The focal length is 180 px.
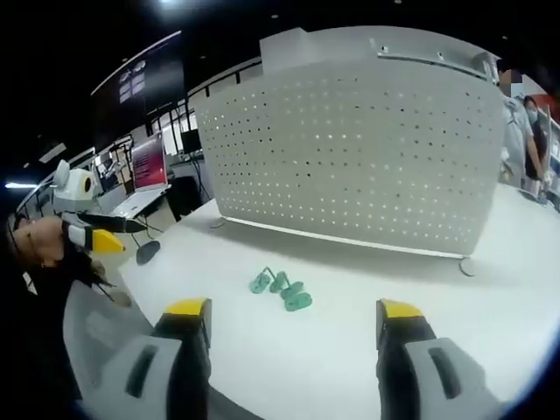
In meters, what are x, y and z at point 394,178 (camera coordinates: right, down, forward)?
(0.182, -0.066, 0.288)

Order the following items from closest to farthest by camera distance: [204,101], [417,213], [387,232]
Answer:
[417,213] < [387,232] < [204,101]

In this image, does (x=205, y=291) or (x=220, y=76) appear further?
(x=220, y=76)

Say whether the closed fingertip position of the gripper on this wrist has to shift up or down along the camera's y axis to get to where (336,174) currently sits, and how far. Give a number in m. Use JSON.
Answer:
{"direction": "up", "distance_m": 0.132}

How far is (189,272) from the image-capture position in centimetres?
37.2

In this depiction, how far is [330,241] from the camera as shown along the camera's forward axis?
16.38 inches

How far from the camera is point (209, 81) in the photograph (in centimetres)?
344.8

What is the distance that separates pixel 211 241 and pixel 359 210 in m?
0.386

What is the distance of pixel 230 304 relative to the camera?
11.48 inches

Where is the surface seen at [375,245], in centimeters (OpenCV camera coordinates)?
(18.5, 6.6, 37.1)

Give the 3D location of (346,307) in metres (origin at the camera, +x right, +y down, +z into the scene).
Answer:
(0.088, 0.149, 0.263)

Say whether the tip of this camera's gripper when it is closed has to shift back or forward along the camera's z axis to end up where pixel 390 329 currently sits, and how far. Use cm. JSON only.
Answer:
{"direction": "back", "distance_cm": 6.2}

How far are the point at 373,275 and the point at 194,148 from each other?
2.934 metres

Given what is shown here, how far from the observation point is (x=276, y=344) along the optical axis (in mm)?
221

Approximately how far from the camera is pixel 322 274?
335 millimetres

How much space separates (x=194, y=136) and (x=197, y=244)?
262.8 centimetres

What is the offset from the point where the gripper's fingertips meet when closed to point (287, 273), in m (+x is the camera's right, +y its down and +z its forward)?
(-0.018, 0.058, 0.221)

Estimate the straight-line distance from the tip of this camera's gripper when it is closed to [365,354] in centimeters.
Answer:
17.2

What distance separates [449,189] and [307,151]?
0.282 metres

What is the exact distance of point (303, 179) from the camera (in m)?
0.376

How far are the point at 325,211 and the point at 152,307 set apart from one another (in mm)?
436

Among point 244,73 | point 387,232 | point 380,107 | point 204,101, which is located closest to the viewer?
point 380,107

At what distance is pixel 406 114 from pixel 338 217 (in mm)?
247

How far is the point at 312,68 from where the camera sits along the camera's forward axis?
0.249 m

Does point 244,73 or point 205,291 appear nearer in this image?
point 205,291

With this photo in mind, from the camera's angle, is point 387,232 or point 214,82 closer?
point 387,232

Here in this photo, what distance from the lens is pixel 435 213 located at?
0.275 m
